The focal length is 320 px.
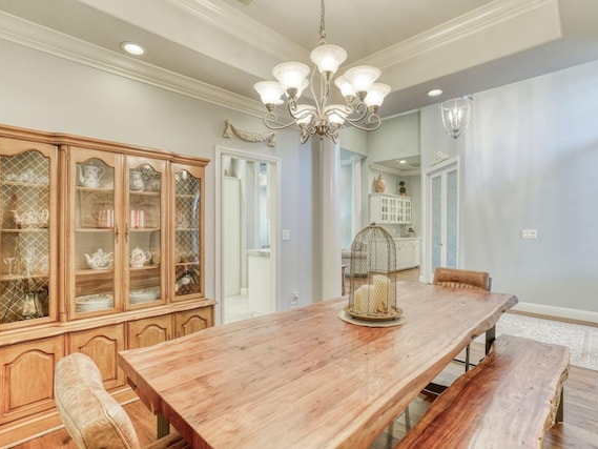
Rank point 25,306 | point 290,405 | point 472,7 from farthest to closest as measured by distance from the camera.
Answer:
1. point 472,7
2. point 25,306
3. point 290,405

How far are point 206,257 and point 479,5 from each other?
3.08 m

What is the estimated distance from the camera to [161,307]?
2.50 meters

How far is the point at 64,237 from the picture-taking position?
2084 mm

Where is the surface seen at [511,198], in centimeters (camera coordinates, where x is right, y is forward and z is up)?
(315, 480, 39)

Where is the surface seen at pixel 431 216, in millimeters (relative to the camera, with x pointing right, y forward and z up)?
(2536, 6192, 161)

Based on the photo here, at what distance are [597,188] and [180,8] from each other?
16.7ft

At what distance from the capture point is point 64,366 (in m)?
0.98

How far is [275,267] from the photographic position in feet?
12.0

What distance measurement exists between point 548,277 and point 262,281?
3956 millimetres

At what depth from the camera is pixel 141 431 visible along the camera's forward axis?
6.57ft

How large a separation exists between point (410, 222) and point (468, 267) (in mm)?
4712

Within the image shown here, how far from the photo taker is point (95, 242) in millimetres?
2328

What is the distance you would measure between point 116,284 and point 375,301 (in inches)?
71.7

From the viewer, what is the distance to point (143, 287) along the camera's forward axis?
2.52 metres

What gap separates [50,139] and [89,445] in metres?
1.99

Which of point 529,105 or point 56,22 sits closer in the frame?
point 56,22

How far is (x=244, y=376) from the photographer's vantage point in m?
1.12

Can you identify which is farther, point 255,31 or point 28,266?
point 255,31

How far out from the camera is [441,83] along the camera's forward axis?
9.55 ft

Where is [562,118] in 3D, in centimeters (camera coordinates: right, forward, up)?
(355, 434, 143)

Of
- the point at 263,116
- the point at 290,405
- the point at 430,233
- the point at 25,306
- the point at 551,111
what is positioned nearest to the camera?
the point at 290,405
